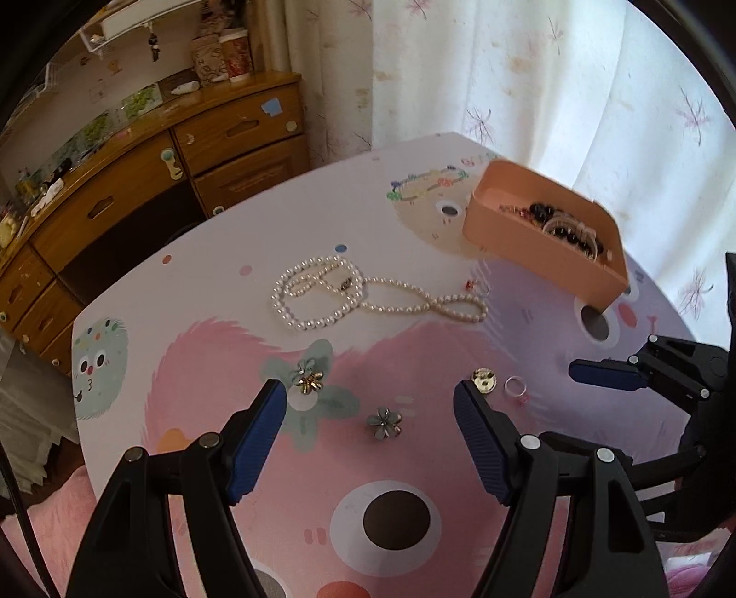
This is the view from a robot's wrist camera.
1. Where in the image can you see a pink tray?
(543, 258)
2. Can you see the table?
yes
